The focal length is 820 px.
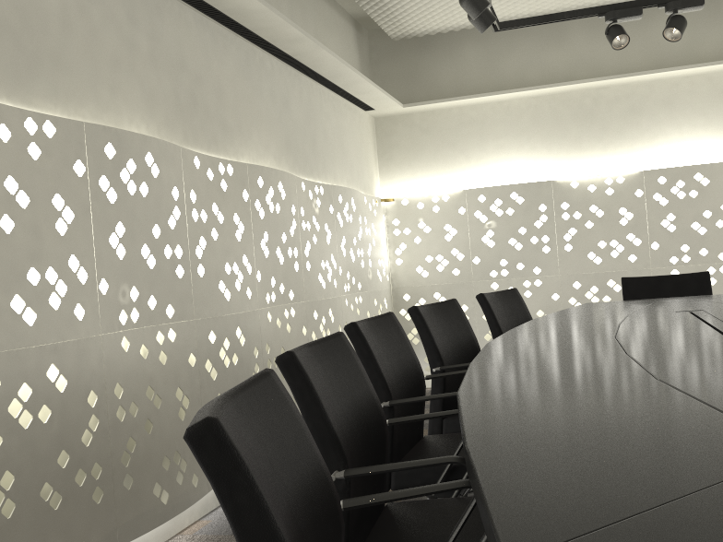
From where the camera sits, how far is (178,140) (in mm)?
3182

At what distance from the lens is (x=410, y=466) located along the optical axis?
1.35 m

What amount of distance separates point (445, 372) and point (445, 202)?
3.42m

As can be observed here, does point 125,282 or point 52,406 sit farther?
point 125,282

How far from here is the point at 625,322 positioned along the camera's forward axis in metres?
2.62

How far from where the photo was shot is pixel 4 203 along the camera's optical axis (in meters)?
2.14

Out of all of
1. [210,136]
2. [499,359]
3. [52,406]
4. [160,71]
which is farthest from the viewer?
[210,136]

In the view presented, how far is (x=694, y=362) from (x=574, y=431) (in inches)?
25.7

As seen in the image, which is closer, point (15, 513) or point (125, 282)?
point (15, 513)

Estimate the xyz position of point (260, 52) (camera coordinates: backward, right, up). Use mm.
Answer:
(-4051, -499, 1082)

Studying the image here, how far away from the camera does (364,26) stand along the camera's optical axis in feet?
19.6

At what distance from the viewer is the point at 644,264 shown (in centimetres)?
543

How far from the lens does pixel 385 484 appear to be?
5.90 feet

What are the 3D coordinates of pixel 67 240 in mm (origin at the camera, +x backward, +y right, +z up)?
(-2374, -850, 89)

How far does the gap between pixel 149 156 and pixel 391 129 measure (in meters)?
3.29

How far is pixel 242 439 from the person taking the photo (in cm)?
89

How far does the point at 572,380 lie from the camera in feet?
4.88

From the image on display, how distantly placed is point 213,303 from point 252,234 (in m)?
0.53

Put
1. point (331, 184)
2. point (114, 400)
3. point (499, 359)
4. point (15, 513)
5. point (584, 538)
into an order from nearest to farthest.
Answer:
point (584, 538)
point (499, 359)
point (15, 513)
point (114, 400)
point (331, 184)

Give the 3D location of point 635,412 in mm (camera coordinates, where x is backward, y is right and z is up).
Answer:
(-1142, 384, -198)

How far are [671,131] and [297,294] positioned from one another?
117 inches

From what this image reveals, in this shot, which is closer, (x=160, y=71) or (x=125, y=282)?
(x=125, y=282)

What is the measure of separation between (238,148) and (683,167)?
123 inches
